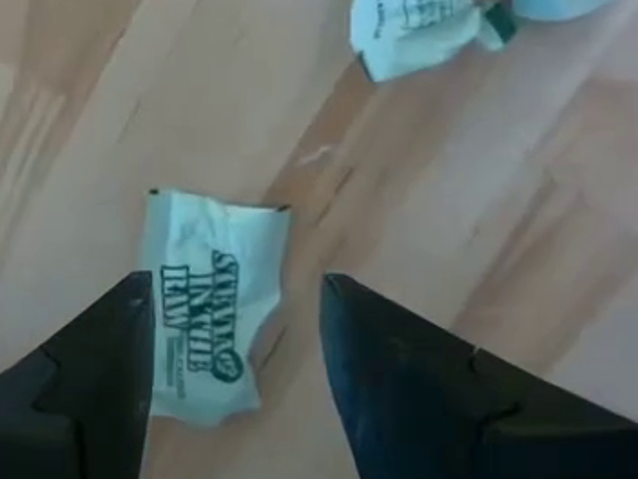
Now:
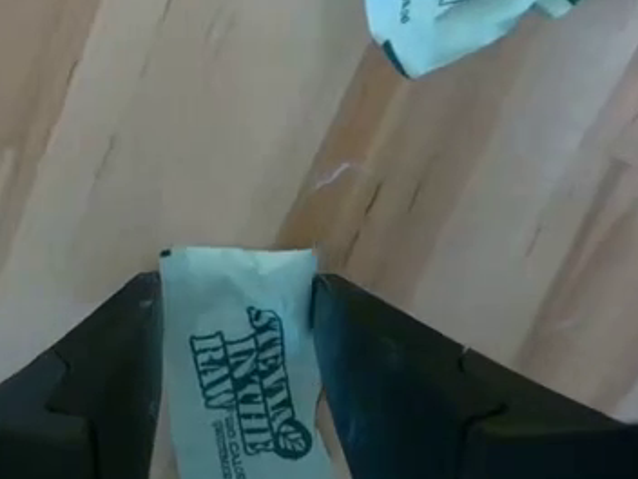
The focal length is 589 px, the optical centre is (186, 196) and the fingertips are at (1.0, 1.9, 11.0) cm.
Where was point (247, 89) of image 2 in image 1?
[253, 77]
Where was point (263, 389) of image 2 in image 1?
[213, 319]
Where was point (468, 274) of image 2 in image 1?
[413, 256]
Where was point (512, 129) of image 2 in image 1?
[465, 139]
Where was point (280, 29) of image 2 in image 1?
[285, 33]
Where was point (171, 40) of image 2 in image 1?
[197, 30]
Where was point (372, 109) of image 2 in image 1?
[351, 106]
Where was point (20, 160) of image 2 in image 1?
[68, 104]
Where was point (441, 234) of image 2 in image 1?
[395, 219]
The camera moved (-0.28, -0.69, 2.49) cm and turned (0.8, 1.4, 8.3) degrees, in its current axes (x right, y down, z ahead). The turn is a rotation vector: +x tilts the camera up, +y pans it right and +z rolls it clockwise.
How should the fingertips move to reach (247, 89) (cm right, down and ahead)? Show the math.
In image 1: (253, 77)
Lens distortion: small
Without the rotation = (253, 77) rotated by (-0.8, -1.4, -8.3) degrees = (221, 78)
Shift in x = 221 − 247 = -26 px
Pixels from centre = 221 − 186 = 35 px
Depth = (focal length × move right − pixels from centre × move ahead) / shift = (589 × (-0.28) − 35 × 2.49) / (-26) = (-164.92 − 87.15) / (-26) = -252.07 / (-26) = 9.7 cm
Right of the camera = (x − centre x) × depth / focal length = (247 − 186) × 9.7 / 589 = 1.0 cm
Down from the camera = (y − centre y) × depth / focal length = (89 − 196) × 9.7 / 589 = -1.8 cm
From the fingertips = (right, down, depth) − fingertips = (1.0, -1.8, 9.7) − (1.0, 1.9, 11.0) = (0.0, -3.7, -1.3) cm
Is that point where the fingertips would close? no
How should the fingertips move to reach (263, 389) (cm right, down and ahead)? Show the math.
In image 1: (213, 319)
Lens distortion: small
Without the rotation = (213, 319) rotated by (-0.8, -1.4, -8.3) degrees = (217, 323)
Shift in y = 323 − 389 = -66 px
Pixels from centre = 323 − 196 = 127 px
Depth = (focal length × move down − pixels from centre × move ahead) / shift = (589 × (-0.69) − 127 × 2.49) / (-66) = (-406.41 − 316.23) / (-66) = -722.64 / (-66) = 10.9 cm
Right of the camera = (x − centre x) × depth / focal length = (263 − 186) × 10.9 / 589 = 1.4 cm
Down from the camera = (y − centre y) × depth / focal length = (389 − 196) × 10.9 / 589 = 3.6 cm
From the fingertips = (right, down, depth) − fingertips = (1.4, 3.6, 10.9) − (1.0, 1.9, 11.0) = (0.4, 1.7, -0.1) cm
Is that point where the fingertips would close? maybe
